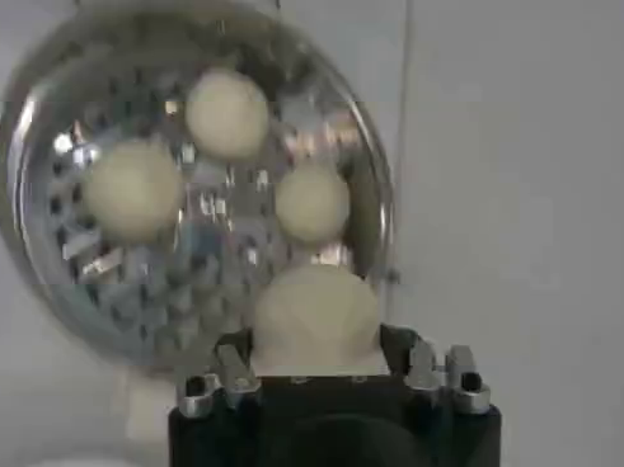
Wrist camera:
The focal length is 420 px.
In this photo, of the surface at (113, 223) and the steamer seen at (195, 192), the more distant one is the steamer seen at (195, 192).
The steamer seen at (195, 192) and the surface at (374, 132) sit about 16.7cm from each other.
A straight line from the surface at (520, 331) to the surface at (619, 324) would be 9.6cm long.
